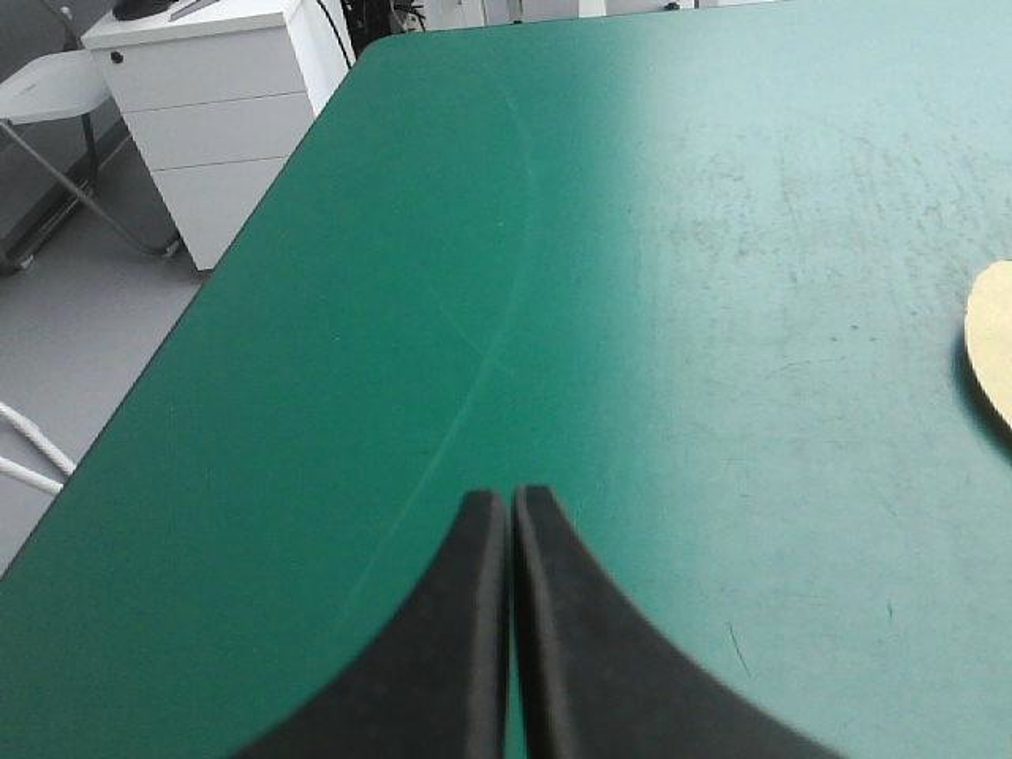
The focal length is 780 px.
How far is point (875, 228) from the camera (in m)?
0.430
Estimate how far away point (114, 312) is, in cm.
206.3
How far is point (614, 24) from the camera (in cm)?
69.7
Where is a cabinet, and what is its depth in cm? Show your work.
Location: (204, 95)
Edges: (139, 151), (350, 46)
Span in the image = sqrt((350 - 139)^2 + (151 - 46)^2) = 236 px
Physical span: about 57.6 cm
Distance from the camera = focal length * physical span / span in the image = 780 * 57.6 / 236 = 190.4 cm
